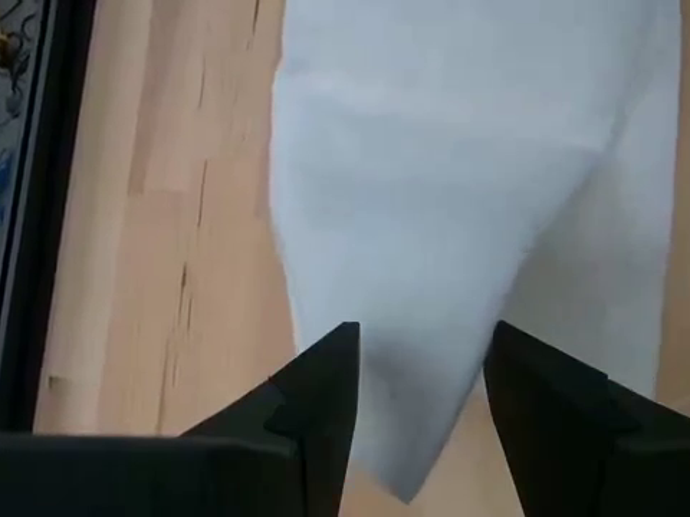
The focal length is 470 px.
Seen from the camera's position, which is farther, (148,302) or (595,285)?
(148,302)

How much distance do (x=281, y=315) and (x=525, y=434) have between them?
5.18 inches

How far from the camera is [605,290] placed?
0.452 feet

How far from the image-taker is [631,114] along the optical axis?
13.9 cm

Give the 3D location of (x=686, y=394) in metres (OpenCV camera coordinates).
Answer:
(0.098, 0.039, 0.124)

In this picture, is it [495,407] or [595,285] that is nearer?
[495,407]

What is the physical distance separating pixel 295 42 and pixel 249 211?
7.5cm

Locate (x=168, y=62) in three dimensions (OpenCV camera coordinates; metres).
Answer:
(-0.092, -0.103, 0.252)

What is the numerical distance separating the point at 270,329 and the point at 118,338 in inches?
3.81

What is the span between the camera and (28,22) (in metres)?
1.94

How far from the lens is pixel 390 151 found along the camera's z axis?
16.7cm

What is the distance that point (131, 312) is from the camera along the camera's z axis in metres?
0.24

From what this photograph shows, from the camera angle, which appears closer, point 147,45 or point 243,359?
point 243,359

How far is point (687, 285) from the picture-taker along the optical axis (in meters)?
0.13

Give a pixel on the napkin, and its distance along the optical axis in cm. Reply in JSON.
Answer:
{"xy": [477, 187], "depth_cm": 15.2}

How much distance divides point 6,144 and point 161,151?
2.13 metres

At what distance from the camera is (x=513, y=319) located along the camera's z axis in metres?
0.15

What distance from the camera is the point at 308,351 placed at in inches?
3.42
